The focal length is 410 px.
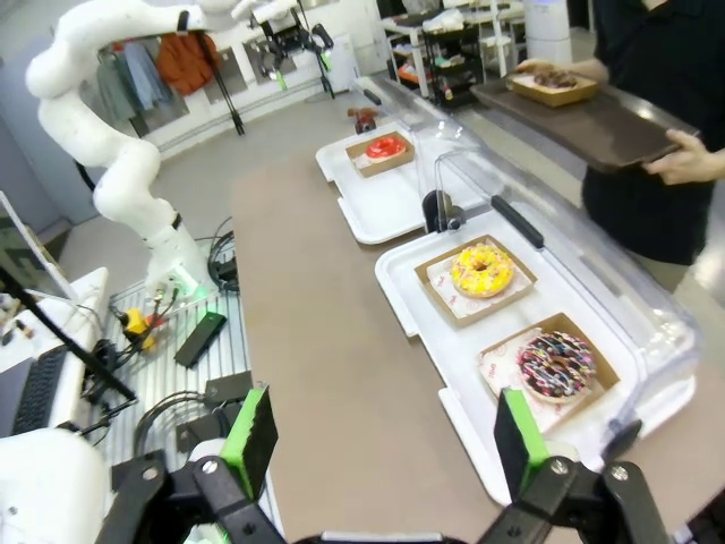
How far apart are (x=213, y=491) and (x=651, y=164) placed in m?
0.623

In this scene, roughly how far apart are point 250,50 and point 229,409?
3.735 metres

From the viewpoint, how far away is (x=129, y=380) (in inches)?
33.87

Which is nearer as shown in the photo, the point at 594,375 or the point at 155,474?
the point at 155,474

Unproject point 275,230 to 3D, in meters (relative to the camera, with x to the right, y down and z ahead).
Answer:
(-0.188, -0.109, 0.867)

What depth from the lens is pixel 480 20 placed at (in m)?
2.665

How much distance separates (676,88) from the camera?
0.477 metres

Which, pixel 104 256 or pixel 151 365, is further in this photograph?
pixel 104 256

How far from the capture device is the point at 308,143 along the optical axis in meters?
3.035

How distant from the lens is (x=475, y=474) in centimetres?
42.1

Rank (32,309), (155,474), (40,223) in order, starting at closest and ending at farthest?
(155,474) < (32,309) < (40,223)

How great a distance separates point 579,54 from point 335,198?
13.939 feet

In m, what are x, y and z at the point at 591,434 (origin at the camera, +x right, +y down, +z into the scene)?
(0.256, 0.171, 0.387)

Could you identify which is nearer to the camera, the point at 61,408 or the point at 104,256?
the point at 61,408

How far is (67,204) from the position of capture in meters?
3.426

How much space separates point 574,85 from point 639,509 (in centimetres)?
74.7

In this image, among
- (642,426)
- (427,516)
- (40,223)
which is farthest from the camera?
(40,223)

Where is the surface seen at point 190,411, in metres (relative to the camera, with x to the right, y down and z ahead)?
(-0.347, 0.264, 0.749)

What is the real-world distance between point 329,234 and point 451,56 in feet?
9.141

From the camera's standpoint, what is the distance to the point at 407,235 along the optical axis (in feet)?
2.428

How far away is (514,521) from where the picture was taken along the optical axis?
7.4cm

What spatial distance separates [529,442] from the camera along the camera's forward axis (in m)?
0.099

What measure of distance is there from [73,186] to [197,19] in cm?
369.1
